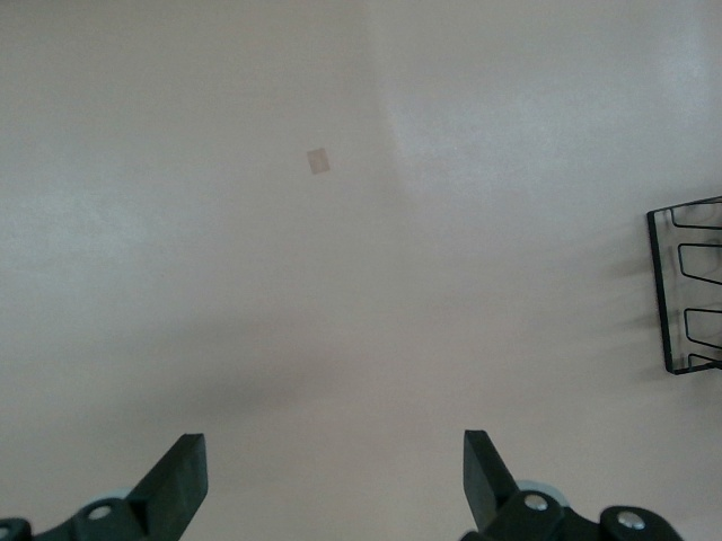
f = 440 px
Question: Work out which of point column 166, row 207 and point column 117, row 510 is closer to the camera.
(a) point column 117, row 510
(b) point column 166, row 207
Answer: a

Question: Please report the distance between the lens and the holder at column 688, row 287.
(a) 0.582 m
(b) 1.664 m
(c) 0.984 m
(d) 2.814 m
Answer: a

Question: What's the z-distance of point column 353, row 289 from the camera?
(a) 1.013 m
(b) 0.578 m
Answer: b

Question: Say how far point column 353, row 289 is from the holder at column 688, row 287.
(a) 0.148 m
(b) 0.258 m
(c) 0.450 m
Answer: c

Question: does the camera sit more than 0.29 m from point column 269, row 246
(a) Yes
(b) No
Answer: a

